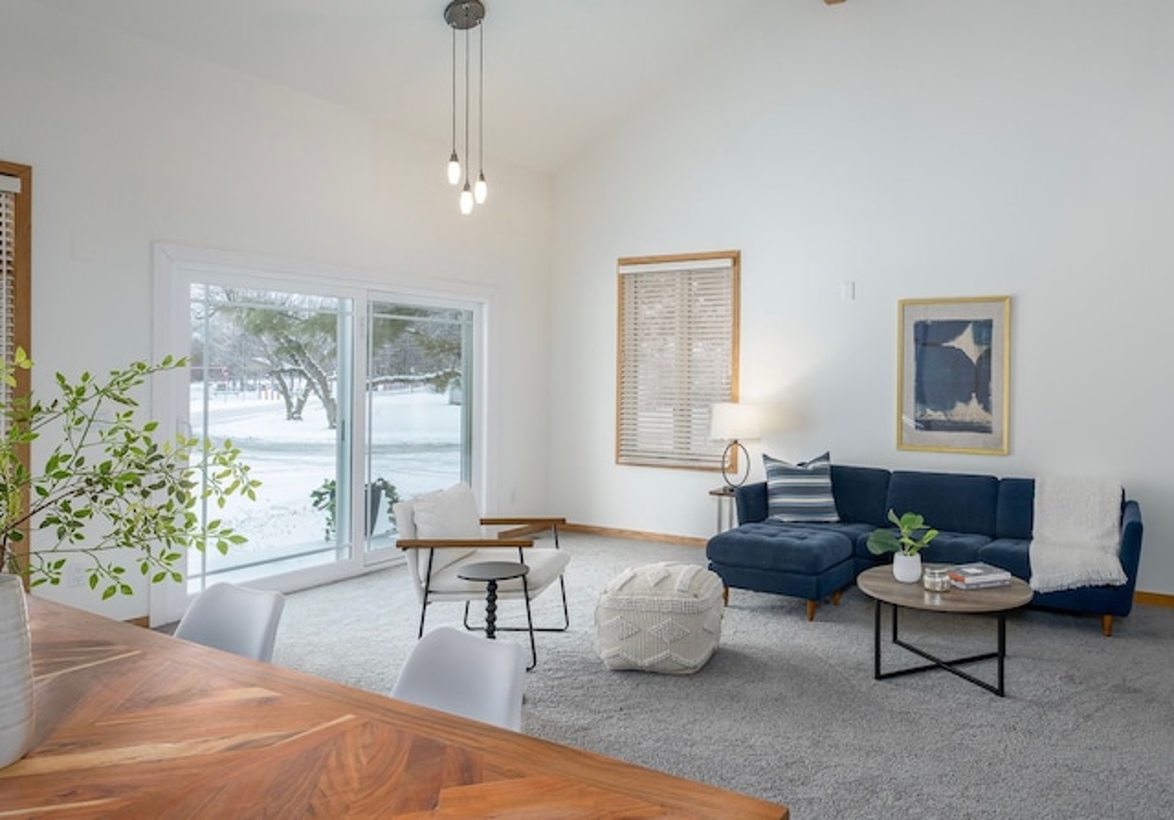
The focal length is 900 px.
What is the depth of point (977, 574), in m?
4.285
